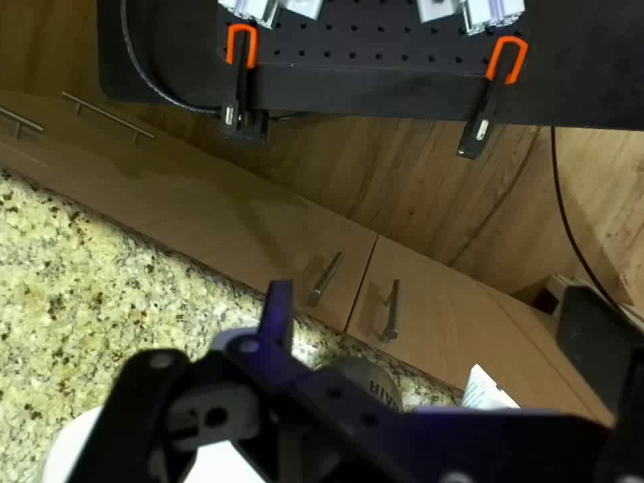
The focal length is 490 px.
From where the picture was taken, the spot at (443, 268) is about 1.144 meters away.
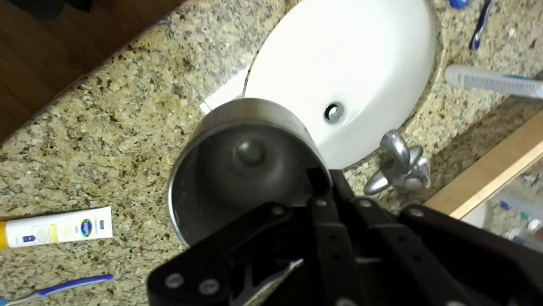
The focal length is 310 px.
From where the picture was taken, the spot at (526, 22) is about 0.661 meters away.
